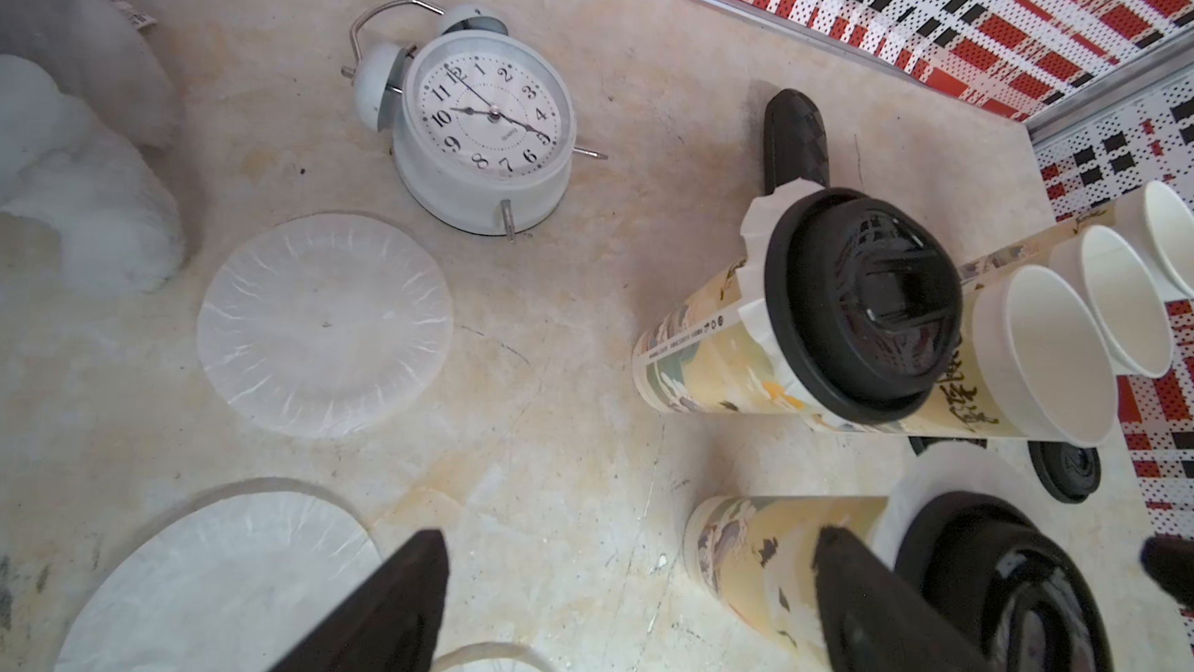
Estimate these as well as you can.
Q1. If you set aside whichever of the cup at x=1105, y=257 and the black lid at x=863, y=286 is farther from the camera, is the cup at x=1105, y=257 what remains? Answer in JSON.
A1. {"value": "no"}

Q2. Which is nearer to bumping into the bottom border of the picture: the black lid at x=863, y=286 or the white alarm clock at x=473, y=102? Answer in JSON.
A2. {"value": "the black lid"}

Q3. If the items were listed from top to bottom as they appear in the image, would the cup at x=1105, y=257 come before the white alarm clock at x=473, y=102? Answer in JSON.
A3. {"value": "no"}

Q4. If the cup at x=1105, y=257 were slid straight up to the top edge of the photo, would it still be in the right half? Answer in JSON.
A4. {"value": "yes"}

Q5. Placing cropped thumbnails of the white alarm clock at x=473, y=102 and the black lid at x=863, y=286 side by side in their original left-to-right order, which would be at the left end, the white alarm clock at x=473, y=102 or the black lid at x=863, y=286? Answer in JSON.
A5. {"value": "the white alarm clock"}

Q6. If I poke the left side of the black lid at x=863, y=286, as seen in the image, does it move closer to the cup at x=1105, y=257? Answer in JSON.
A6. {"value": "yes"}

